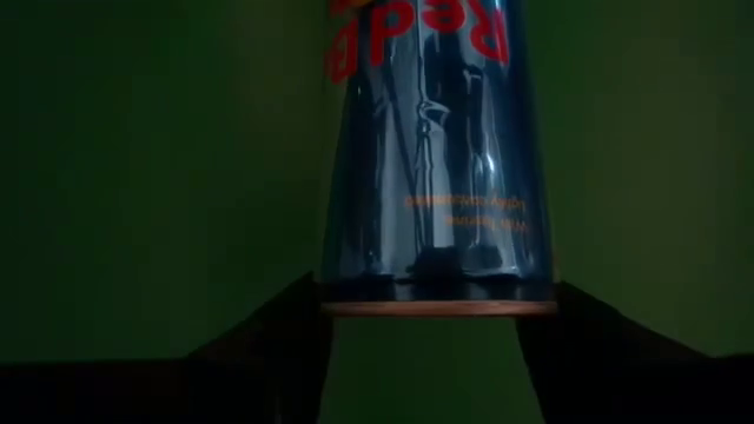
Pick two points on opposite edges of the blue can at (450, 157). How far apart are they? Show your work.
Actual span ≈ 4.2 cm
Edges: (329, 157), (538, 157)
Apparent span = 538 - 329 = 209 px
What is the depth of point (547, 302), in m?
0.071
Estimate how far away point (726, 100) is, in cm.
18.3
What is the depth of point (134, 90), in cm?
14.8
